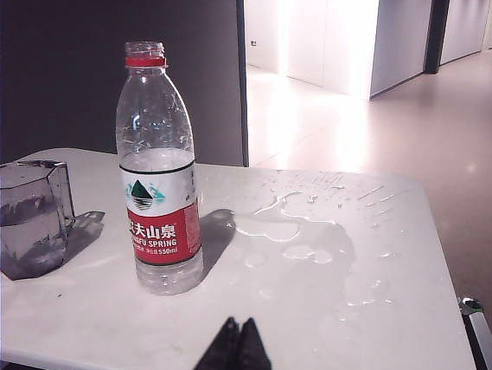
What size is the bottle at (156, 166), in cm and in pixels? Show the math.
True size ≈ 22.7 cm
Opposite edges: (145, 42), (168, 294)
Size in the image = √((168 - 145)² + (294 - 42)²) = 253 px
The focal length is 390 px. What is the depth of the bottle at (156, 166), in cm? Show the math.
Distance = focal length · true size / size in the image = 390 · 22.7 / 253 = 35.0 cm
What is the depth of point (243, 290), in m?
0.389
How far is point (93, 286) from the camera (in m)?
0.394
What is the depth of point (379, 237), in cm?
48.9
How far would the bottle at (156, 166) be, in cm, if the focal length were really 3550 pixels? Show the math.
Distance = focal length · true size / size in the image = 3550 · 22.7 / 253 = 318.5 cm
